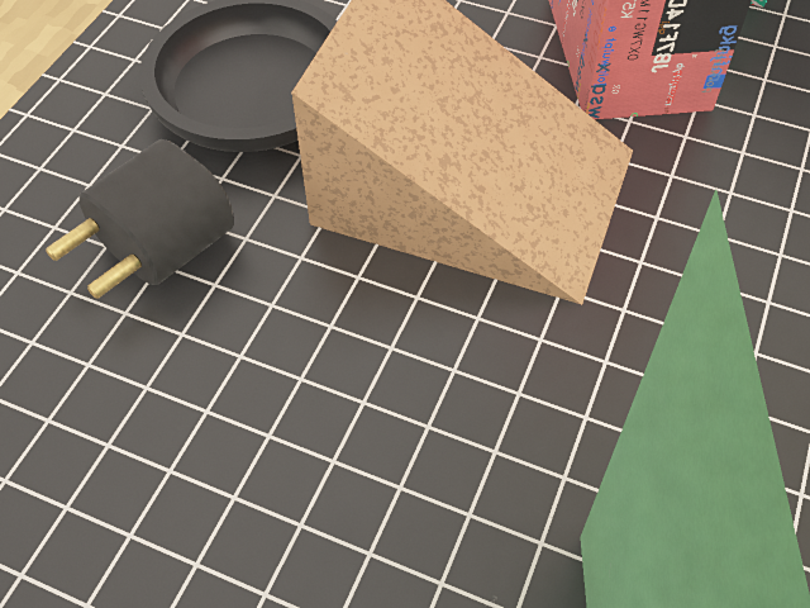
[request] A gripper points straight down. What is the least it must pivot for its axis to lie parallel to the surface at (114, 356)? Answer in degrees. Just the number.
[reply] 90
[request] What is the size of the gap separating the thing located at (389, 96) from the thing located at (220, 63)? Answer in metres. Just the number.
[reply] 0.006
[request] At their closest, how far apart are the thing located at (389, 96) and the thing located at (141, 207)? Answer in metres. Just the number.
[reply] 0.021
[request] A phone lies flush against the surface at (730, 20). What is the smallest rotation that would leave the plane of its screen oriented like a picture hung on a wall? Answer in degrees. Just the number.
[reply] 0
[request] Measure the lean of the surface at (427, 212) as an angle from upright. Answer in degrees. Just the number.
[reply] 0
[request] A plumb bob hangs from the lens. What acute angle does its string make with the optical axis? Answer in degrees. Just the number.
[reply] 35
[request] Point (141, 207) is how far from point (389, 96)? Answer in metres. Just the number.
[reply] 0.073
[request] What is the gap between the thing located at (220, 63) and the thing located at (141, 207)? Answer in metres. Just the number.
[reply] 0.012
